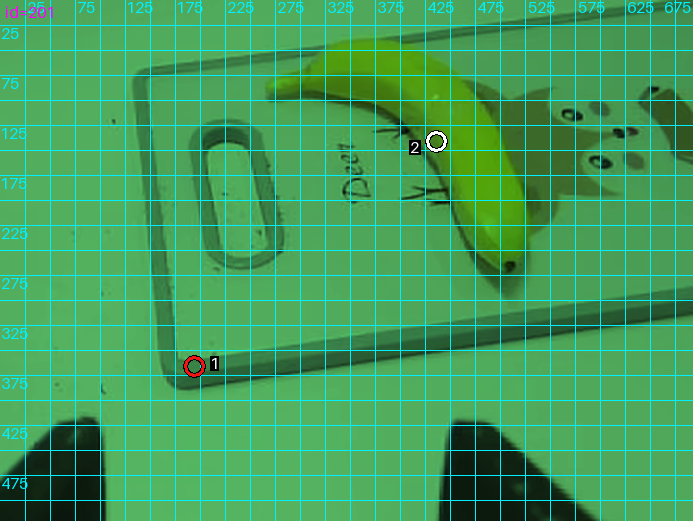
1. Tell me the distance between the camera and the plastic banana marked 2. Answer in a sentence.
Measured from the camera, the plastic banana marked 2 is 0.477 metres away.
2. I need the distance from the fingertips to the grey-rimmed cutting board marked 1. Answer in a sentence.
Right now, the grey-rimmed cutting board marked 1 is 0.298 metres from the gripper tips.
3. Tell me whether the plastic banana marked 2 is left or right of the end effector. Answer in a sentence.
The side of the gripper that the plastic banana marked 2 is on is the right.
